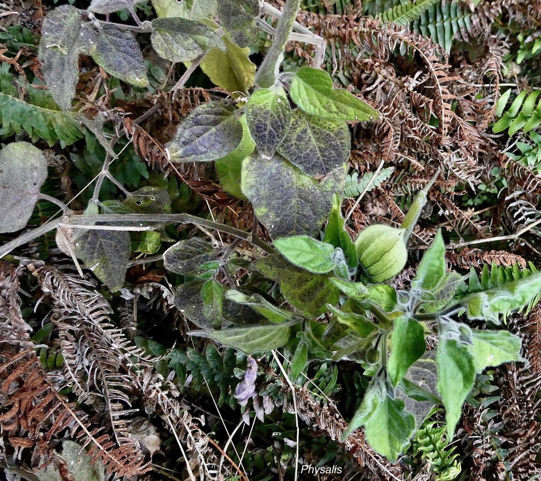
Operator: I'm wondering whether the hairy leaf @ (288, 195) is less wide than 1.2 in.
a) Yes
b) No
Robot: b)
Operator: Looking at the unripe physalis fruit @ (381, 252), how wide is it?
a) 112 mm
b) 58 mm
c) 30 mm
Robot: c)
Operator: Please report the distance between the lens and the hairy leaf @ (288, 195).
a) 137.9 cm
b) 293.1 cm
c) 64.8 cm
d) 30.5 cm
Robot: d)
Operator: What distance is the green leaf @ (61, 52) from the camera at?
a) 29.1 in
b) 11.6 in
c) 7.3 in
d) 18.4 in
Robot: b)
